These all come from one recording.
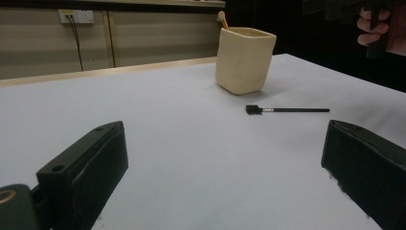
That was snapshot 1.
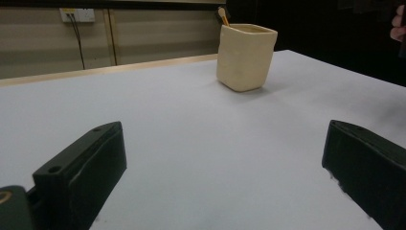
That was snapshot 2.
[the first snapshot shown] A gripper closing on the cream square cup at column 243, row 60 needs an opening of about 4.0 inches.
